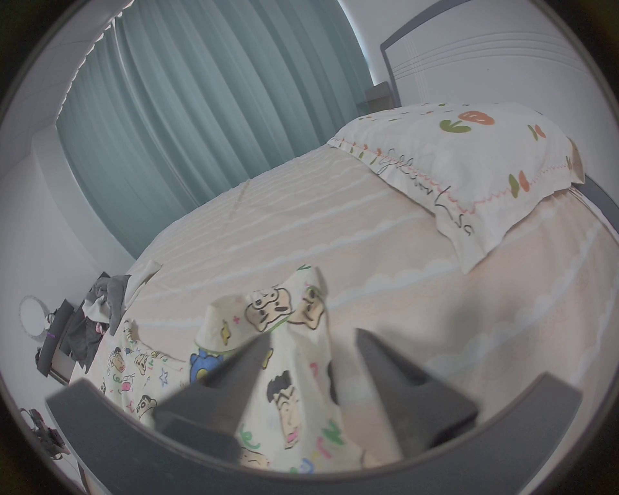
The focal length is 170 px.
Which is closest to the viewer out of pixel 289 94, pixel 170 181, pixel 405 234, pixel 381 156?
pixel 405 234

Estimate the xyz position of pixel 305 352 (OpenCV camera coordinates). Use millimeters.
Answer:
(-3, 74, 108)

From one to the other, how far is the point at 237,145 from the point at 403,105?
1084 mm

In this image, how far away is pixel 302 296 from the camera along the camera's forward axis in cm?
14.7

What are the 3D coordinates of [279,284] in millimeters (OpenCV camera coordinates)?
(-34, 41, 184)

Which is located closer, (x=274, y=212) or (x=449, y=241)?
(x=449, y=241)

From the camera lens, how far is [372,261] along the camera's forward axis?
15.9cm

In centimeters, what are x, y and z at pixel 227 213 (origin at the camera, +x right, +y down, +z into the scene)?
(-28.2, -11.8, 53.2)

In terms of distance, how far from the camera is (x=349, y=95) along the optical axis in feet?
2.976

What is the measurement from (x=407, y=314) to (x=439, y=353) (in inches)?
1.47

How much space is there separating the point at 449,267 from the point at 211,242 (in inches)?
18.18

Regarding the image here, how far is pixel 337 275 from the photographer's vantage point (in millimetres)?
165

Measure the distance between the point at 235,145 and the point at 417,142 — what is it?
1256mm

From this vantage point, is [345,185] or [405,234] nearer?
[405,234]

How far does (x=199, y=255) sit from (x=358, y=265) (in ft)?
1.230

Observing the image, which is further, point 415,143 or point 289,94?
point 289,94

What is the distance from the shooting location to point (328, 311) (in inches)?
5.45

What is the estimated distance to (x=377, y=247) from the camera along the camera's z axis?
0.169 metres

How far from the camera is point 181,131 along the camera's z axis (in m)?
0.905

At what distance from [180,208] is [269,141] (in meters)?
1.023

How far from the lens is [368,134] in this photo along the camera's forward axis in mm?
355

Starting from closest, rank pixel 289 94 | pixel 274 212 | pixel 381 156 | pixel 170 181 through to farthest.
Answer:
1. pixel 381 156
2. pixel 274 212
3. pixel 289 94
4. pixel 170 181

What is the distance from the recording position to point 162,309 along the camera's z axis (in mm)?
252
